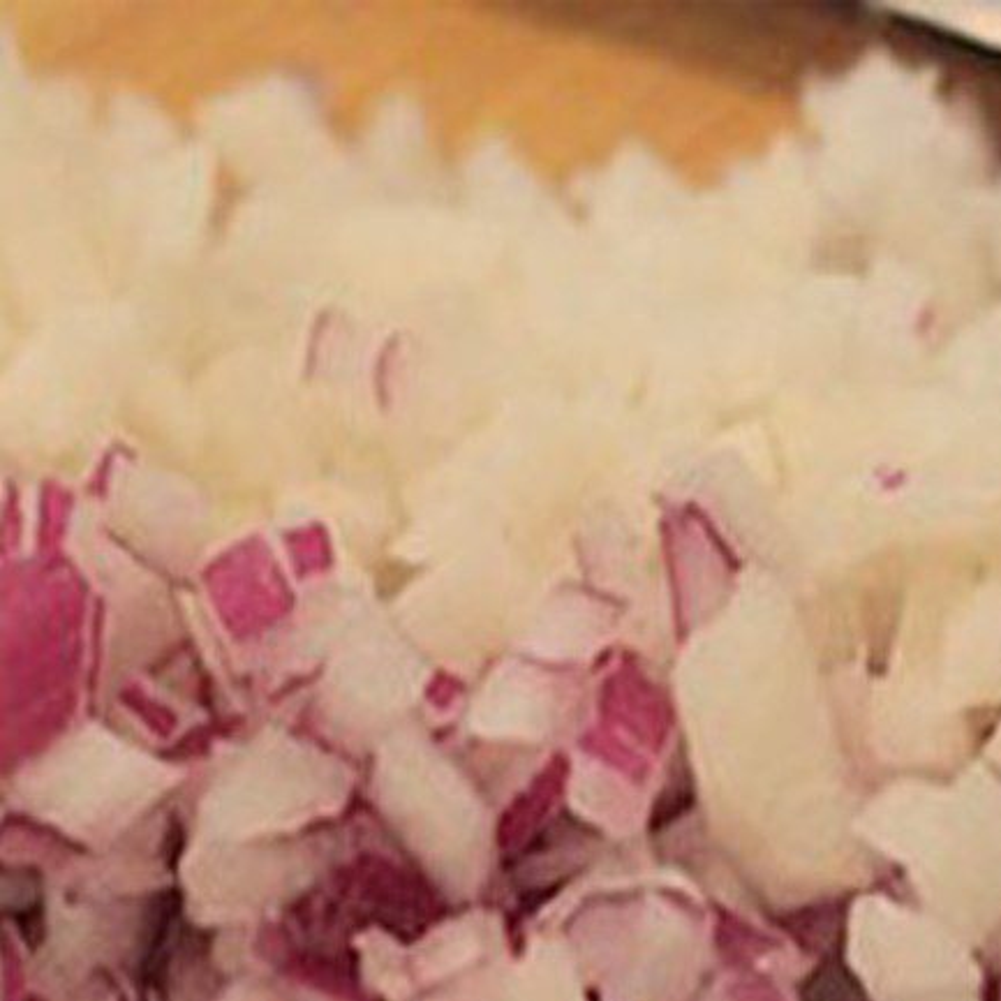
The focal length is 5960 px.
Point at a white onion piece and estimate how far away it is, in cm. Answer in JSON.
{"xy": [768, 750], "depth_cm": 30.8}
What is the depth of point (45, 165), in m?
0.340
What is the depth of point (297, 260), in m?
0.340
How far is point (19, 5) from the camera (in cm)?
37.4
